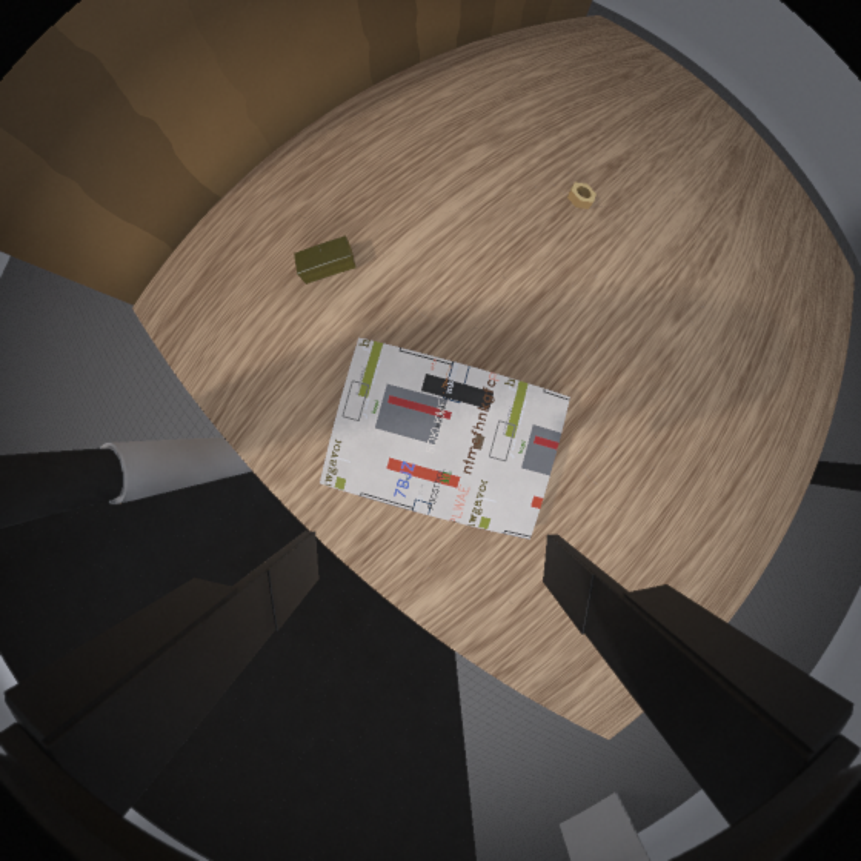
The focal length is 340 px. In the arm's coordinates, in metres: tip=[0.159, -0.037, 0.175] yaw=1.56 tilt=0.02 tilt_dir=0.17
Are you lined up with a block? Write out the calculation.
Block: pixel (325, 260)
Going straight down, the gripper lands at: (431, 482)
Offset right in the image ≈ -0.116 m
Offset up in the image ≈ 0.228 m
Image right, in the arm's axes = (cos(yaw), sin(yaw)) = (cos(1.56), sin(1.56)) = (0.011, 1.000)
Image up, in the arm's axes = (-sin(yaw), cos(yaw)) = (-1.000, 0.011)
Move = offset right × image right + offset up × image up = -0.116 × (0.011, 1.000) + 0.228 × (-1.000, 0.011) = (-0.229, -0.113) m
Goal = tip + move = (0.159, -0.037) + (-0.229, -0.113) = (-0.070, -0.150) m
Distance to move = √((-0.229)² + (-0.113)²) = 0.255 m
Lined up (within 0.02 m)? 0.255 ≥ 0.02, so no
